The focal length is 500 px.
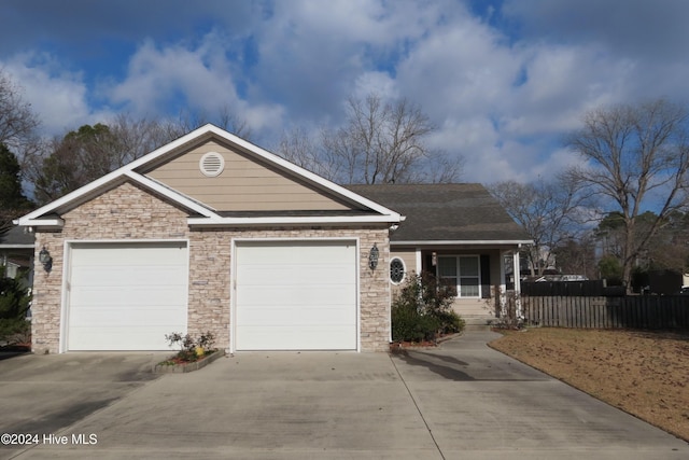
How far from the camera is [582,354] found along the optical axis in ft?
36.7

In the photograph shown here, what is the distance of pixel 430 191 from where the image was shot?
21.0 metres

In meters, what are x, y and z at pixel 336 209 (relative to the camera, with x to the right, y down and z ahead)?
(-0.20, -0.50, 12.21)

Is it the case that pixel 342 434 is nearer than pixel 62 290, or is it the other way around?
pixel 342 434

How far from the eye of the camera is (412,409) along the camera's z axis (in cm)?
659

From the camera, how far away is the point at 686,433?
5699 millimetres

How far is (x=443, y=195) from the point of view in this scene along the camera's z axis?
20.5 metres

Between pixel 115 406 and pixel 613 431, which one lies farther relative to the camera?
pixel 115 406

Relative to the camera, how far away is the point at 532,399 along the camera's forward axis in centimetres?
720

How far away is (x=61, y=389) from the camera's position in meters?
7.88

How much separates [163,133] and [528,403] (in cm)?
3097

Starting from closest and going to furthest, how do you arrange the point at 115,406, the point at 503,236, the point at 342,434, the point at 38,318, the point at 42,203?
the point at 342,434
the point at 115,406
the point at 38,318
the point at 503,236
the point at 42,203

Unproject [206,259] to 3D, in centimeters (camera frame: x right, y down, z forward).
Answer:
(-307, 64, 1116)

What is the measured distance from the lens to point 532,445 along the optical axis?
5332mm

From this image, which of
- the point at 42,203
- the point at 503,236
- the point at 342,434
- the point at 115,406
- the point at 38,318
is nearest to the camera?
the point at 342,434

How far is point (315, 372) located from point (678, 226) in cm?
3684

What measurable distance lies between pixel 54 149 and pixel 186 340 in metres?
29.5

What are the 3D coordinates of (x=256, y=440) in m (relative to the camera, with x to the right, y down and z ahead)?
(-0.96, 2.30, 5.50)

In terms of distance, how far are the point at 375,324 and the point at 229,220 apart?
12.9 ft

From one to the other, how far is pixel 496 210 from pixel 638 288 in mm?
29186

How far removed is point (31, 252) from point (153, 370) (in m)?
13.0

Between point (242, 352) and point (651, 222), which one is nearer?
point (242, 352)

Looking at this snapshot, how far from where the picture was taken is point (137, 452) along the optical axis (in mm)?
5129
